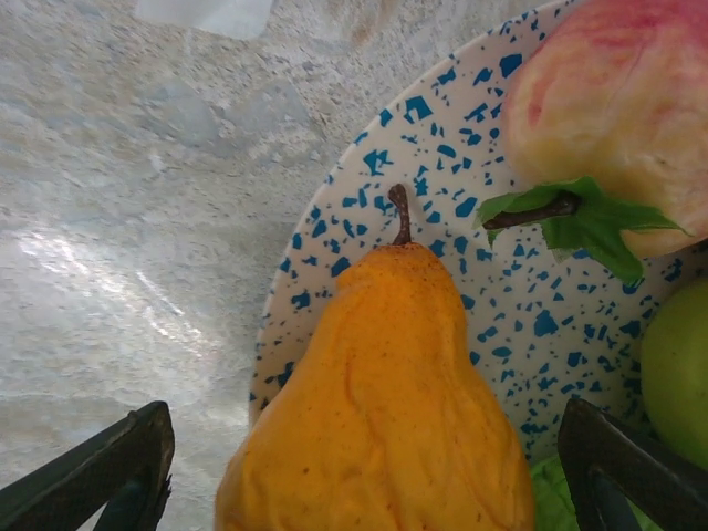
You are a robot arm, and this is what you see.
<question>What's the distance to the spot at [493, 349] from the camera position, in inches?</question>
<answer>5.2 in.</answer>
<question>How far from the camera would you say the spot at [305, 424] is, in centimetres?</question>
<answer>8.4 cm.</answer>
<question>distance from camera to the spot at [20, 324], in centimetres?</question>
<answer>12.7 cm.</answer>
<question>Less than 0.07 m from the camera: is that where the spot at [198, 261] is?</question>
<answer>No.</answer>
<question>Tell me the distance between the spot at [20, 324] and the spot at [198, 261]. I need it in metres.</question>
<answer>0.056 m.</answer>
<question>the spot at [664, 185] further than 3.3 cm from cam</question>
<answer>Yes.</answer>
